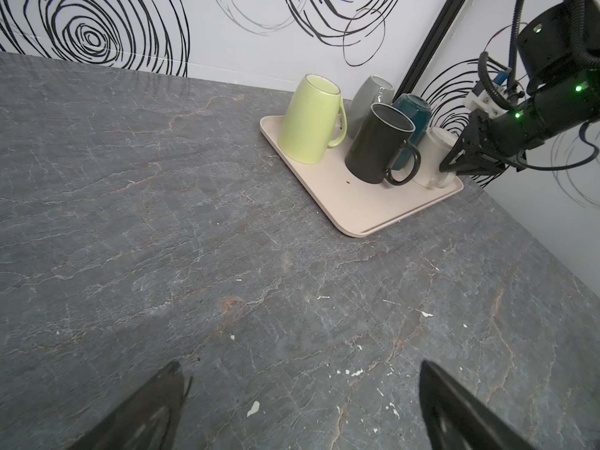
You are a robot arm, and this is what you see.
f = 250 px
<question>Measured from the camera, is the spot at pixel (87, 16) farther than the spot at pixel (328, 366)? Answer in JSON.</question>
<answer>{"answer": true}</answer>
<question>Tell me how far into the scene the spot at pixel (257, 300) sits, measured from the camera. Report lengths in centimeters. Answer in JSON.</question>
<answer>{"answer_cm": 24.9}</answer>
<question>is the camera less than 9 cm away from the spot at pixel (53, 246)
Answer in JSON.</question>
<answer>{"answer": false}</answer>
